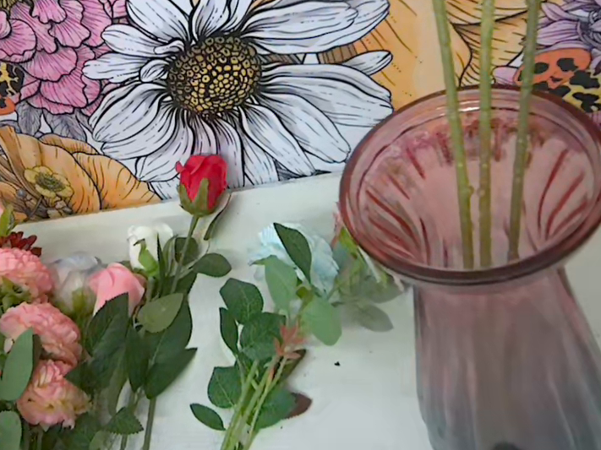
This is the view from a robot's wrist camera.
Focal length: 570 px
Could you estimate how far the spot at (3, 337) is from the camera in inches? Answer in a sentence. From the viewpoint of this photo, the spot at (3, 337) is 18.4 in away.
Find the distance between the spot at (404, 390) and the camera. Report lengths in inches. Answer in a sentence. The camera sees the spot at (404, 390) at a depth of 17.1 in.
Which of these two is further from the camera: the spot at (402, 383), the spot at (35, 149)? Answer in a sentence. Between the spot at (35, 149) and the spot at (402, 383), the one that lies farther from the camera is the spot at (35, 149).
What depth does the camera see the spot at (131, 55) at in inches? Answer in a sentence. The distance from the camera to the spot at (131, 55) is 20.7 in.
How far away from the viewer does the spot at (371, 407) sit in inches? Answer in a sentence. The spot at (371, 407) sits 17.1 in from the camera.
